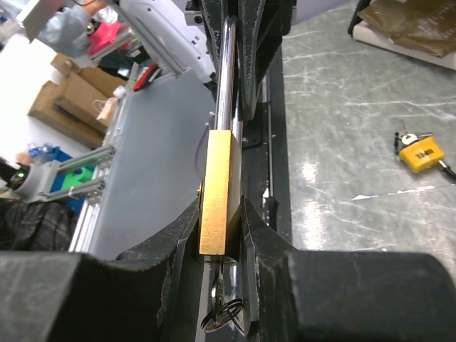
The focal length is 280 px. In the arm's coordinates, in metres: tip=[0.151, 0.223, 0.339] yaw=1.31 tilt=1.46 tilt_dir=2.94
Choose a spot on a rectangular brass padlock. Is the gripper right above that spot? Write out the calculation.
Rectangular brass padlock: at (423, 153)
Where the gripper would land: (341, 294)
Error right in the image: about 0.155 m
Error up in the image: about 0.172 m
Image right, in the arm's axes = (cos(yaw), sin(yaw)) = (cos(1.31), sin(1.31)) = (0.258, 0.966)
Image up, in the arm's axes = (-sin(yaw), cos(yaw)) = (-0.966, 0.258)
Move = error right * image right + error up * image up = 0.155 * (0.258, 0.966) + 0.172 * (-0.966, 0.258) = (-0.126, 0.194) m
Target = tip + move = (0.151, 0.223) + (-0.126, 0.194) = (0.025, 0.417) m
Length of the move = sqrt((-0.126)^2 + 0.194^2) = 0.231 m
Lined up (within 0.02 m)? 0.231 >= 0.02, so no
